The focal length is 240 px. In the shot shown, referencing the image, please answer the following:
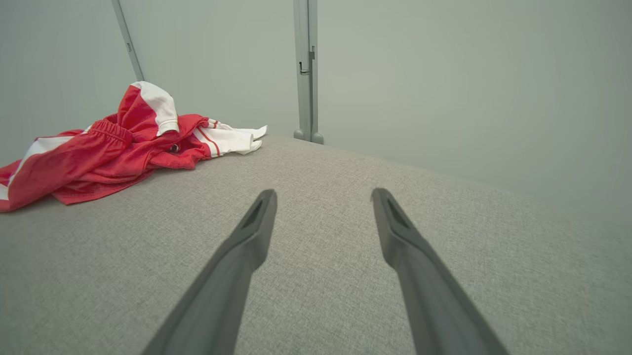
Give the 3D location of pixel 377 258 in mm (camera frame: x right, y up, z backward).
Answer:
(52, -69, -206)

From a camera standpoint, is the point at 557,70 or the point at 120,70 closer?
the point at 557,70

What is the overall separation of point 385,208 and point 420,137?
0.604 m

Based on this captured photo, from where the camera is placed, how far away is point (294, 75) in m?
0.721

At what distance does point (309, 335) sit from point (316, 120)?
67.6 cm

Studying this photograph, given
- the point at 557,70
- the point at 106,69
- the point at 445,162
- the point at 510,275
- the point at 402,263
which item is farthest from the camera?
the point at 106,69

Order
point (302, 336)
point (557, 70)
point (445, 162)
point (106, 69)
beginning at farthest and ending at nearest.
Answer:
point (106, 69)
point (445, 162)
point (557, 70)
point (302, 336)

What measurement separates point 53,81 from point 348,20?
1131 mm

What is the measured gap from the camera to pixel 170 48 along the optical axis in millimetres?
940

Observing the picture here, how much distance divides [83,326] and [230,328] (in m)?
0.200

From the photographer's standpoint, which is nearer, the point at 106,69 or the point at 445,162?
the point at 445,162

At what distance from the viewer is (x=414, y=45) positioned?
1.785 feet

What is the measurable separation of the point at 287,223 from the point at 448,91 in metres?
0.514

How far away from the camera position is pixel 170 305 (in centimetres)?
17.9

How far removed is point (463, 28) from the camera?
19.12 inches

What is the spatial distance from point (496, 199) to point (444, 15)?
416 mm

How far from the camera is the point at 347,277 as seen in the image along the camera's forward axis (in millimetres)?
191

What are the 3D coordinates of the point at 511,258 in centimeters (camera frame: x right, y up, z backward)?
(17.0, -7.1, -20.9)

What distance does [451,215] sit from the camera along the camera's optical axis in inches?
10.10

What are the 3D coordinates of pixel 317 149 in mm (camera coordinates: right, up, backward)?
(2, 47, -414)

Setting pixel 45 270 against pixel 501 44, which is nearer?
pixel 45 270

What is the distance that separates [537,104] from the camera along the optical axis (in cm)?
48.0

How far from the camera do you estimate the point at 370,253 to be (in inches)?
8.30
